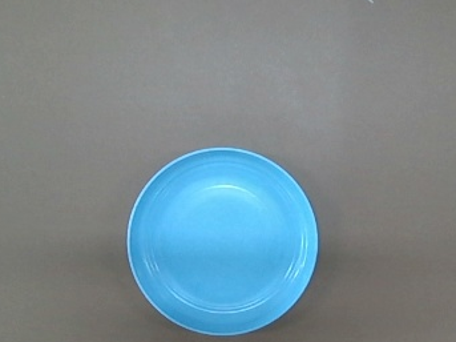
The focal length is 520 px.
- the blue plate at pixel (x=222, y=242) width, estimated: 20 cm.
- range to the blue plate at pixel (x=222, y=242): 55 cm.
